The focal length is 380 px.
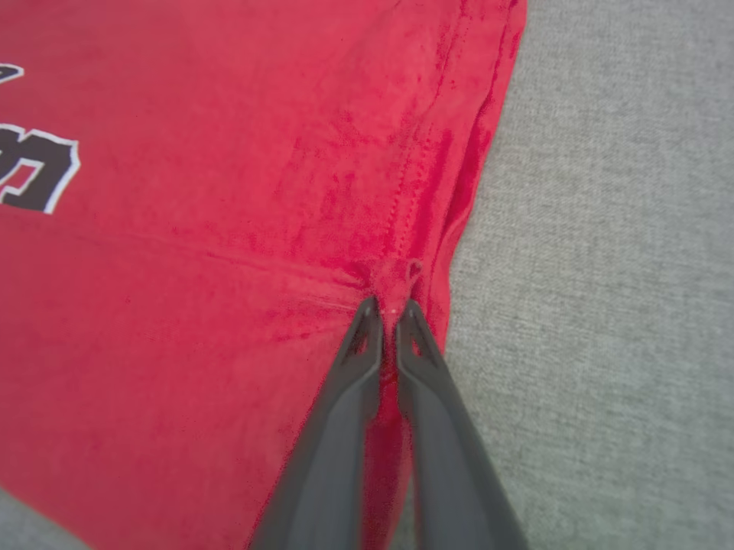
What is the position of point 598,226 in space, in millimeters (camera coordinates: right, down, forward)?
(67, -14, 107)

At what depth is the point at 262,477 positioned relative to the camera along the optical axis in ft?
0.314

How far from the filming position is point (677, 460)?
84 mm

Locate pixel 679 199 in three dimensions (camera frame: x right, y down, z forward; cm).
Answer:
(9.2, -2.2, 10.7)

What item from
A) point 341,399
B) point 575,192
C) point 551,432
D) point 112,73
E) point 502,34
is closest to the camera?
point 341,399

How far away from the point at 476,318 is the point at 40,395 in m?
0.134

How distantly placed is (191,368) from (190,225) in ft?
0.157

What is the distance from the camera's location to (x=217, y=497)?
9.6cm

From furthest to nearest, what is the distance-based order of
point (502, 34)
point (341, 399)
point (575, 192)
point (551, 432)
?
point (502, 34) > point (575, 192) > point (551, 432) > point (341, 399)

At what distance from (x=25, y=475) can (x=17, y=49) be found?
222mm

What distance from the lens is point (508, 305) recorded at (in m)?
0.103

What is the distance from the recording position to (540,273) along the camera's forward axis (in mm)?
105

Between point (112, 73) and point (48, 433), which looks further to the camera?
point (112, 73)

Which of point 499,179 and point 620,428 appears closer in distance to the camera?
point 620,428

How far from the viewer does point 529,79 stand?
13.3 cm

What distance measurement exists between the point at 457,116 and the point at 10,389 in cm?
16.8

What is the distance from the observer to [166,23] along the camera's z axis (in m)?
0.179

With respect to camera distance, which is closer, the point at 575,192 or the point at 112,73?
the point at 575,192

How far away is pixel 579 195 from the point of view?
112 millimetres

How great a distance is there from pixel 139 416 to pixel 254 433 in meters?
0.036

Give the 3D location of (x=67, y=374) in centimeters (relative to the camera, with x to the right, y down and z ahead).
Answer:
(-9.2, 3.1, 11.5)

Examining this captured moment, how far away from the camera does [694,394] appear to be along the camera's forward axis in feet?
0.289

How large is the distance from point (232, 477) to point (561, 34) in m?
0.187
